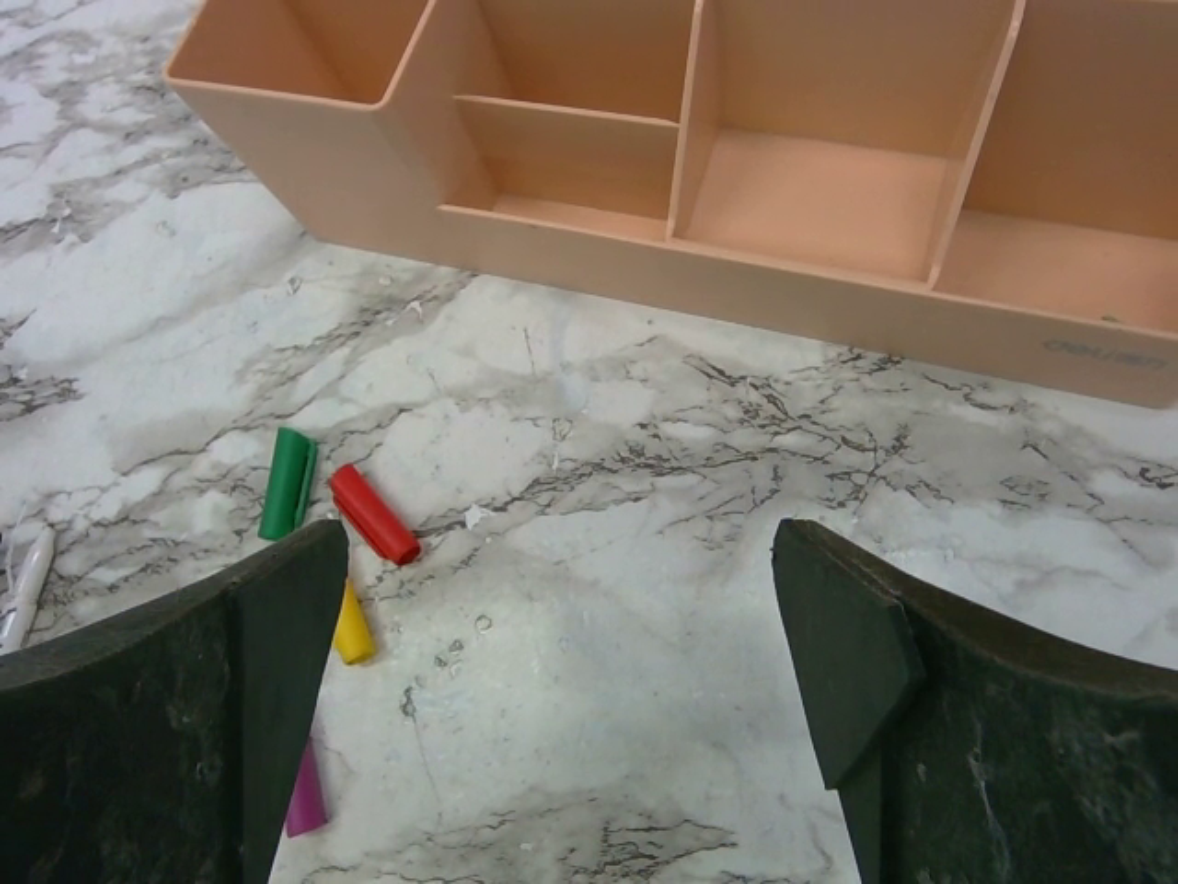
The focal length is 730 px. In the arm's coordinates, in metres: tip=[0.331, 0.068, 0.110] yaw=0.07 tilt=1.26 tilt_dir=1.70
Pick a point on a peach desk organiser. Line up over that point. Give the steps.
Peach desk organiser: pixel (923, 179)
Going straight down, the gripper lands at: (626, 605)
Gap right in the image ≈ 0.107 m
Gap up in the image ≈ 0.128 m
Image right, in the arm's axes = (cos(yaw), sin(yaw)) = (cos(0.07), sin(0.07)) = (0.998, 0.070)
Image up, in the arm's axes = (-sin(yaw), cos(yaw)) = (-0.070, 0.998)
Move = gap right × image right + gap up × image up = 0.107 × (0.998, 0.070) + 0.128 × (-0.070, 0.998) = (0.098, 0.135) m
Target = tip + move = (0.331, 0.068) + (0.098, 0.135) = (0.429, 0.203) m
Distance to move = √(0.098² + 0.135²) = 0.167 m
Lined up before moving (within 0.02 m)? 0.167 ≥ 0.02, so no
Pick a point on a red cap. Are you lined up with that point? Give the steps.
Red cap: pixel (358, 501)
Going straight down, the gripper lands at: (626, 605)
Gap right in the image ≈ -0.092 m
Gap up in the image ≈ 0.038 m
Image right, in the arm's axes = (cos(yaw), sin(yaw)) = (cos(0.07), sin(0.07)) = (0.998, 0.070)
Image up, in the arm's axes = (-sin(yaw), cos(yaw)) = (-0.070, 0.998)
Move = gap right × image right + gap up × image up = -0.092 × (0.998, 0.070) + 0.038 × (-0.070, 0.998) = (-0.094, 0.031) m
Target = tip + move = (0.331, 0.068) + (-0.094, 0.031) = (0.237, 0.099) m
Distance to move = √((-0.094)² + 0.031²) = 0.099 m
Lined up (within 0.02 m)? 0.099 ≥ 0.02, so no
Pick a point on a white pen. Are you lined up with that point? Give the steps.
White pen: pixel (19, 616)
Going straight down, the gripper lands at: (626, 605)
Gap right in the image ≈ -0.230 m
Gap up in the image ≈ 0.005 m
Image right, in the arm's axes = (cos(yaw), sin(yaw)) = (cos(0.07), sin(0.07)) = (0.998, 0.070)
Image up, in the arm's axes = (-sin(yaw), cos(yaw)) = (-0.070, 0.998)
Move = gap right × image right + gap up × image up = -0.230 × (0.998, 0.070) + 0.005 × (-0.070, 0.998) = (-0.230, -0.011) m
Target = tip + move = (0.331, 0.068) + (-0.230, -0.011) = (0.101, 0.057) m
Distance to move = √((-0.230)² + (-0.011)²) = 0.230 m
Lined up (within 0.02 m)? 0.230 ≥ 0.02, so no
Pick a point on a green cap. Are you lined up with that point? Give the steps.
Green cap: pixel (291, 468)
Going straight down, the gripper lands at: (626, 605)
Gap right in the image ≈ -0.120 m
Gap up in the image ≈ 0.053 m
Image right, in the arm's axes = (cos(yaw), sin(yaw)) = (cos(0.07), sin(0.07)) = (0.998, 0.070)
Image up, in the arm's axes = (-sin(yaw), cos(yaw)) = (-0.070, 0.998)
Move = gap right × image right + gap up × image up = -0.120 × (0.998, 0.070) + 0.053 × (-0.070, 0.998) = (-0.123, 0.044) m
Target = tip + move = (0.331, 0.068) + (-0.123, 0.044) = (0.208, 0.112) m
Distance to move = √((-0.123)² + 0.044²) = 0.131 m
Lined up (within 0.02 m)? 0.131 ≥ 0.02, so no
